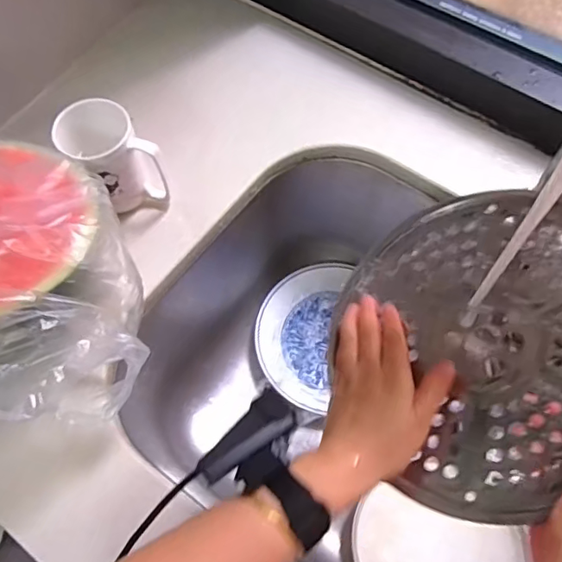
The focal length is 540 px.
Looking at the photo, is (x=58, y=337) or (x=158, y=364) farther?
(x=158, y=364)

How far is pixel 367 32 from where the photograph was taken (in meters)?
0.692

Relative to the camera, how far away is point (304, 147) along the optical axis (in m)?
0.636

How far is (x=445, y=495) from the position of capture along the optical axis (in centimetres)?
37.9

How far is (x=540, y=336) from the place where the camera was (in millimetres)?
388

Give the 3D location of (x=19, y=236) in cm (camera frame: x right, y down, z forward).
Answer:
(-18.2, -3.0, 37.4)

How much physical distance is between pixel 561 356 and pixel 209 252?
1.195 feet

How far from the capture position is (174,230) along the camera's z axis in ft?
1.884

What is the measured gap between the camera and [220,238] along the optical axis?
602 mm

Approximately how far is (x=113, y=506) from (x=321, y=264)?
0.417 m

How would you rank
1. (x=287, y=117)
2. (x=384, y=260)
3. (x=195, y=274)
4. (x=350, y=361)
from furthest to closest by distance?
(x=287, y=117), (x=195, y=274), (x=384, y=260), (x=350, y=361)

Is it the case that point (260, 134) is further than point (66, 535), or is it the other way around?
point (260, 134)

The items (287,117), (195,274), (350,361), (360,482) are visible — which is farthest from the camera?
(287,117)

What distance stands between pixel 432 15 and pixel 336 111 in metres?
0.154

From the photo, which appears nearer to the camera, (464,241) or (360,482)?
(360,482)

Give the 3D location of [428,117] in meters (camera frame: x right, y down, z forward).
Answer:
(0.175, -0.193, 0.653)

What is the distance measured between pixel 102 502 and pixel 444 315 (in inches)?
12.96

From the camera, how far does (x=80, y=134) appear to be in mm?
536

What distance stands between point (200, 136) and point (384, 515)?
19.69 inches

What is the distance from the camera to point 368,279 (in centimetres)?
47.8

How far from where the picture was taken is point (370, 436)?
367 mm

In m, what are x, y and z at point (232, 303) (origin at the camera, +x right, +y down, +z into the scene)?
(-0.064, 0.031, 0.707)

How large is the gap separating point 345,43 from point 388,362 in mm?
475
